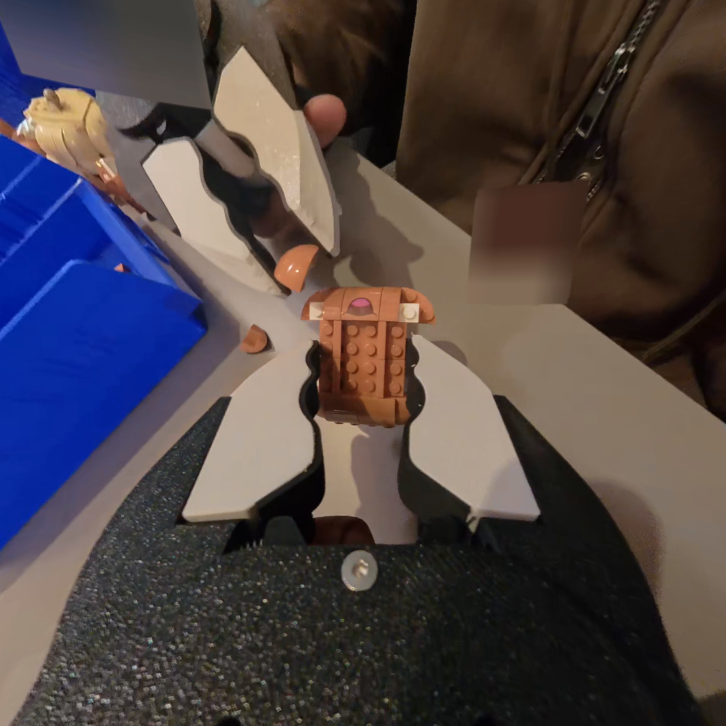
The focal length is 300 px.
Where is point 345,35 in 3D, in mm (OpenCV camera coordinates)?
(-14, -250, 233)

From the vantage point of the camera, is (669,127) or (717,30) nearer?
(717,30)

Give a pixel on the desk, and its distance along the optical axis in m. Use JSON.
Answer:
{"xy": [530, 353], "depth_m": 0.176}

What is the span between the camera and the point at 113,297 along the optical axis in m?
0.177

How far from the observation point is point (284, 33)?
0.209m

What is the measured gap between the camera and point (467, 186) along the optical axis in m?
0.219

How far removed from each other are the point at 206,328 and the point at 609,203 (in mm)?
287

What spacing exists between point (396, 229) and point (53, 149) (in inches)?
13.13

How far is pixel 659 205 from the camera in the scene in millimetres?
158

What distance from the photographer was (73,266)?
0.500 feet

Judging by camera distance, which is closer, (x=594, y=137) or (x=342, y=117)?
(x=342, y=117)

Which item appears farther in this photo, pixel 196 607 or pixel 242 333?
pixel 242 333

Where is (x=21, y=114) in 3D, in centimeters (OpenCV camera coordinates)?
(-55.8, -40.6, 49.8)

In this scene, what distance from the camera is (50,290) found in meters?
0.152

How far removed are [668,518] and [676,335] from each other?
12.3cm

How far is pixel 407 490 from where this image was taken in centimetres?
7.5

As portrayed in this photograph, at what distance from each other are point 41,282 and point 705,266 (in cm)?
52.9

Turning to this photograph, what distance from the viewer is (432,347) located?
0.382ft
